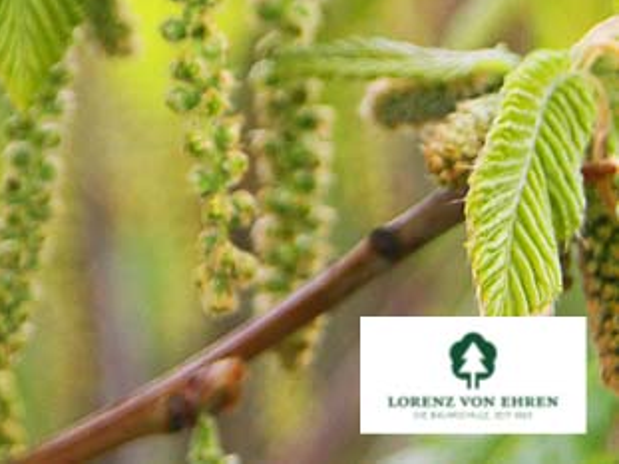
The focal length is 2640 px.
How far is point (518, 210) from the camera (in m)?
0.373
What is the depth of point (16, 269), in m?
0.414
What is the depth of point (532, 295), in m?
0.373
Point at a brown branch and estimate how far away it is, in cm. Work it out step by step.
Location: (247, 341)
Edge pixels: (20, 461), (462, 198)
Size in pixels = sqrt((462 - 20)**2 + (461 - 198)**2) = 514 px
Real size ~ 8.1 cm
Distance = focal length * real size / size in pixels = 2640 * 8.1 / 514 = 41.6 cm
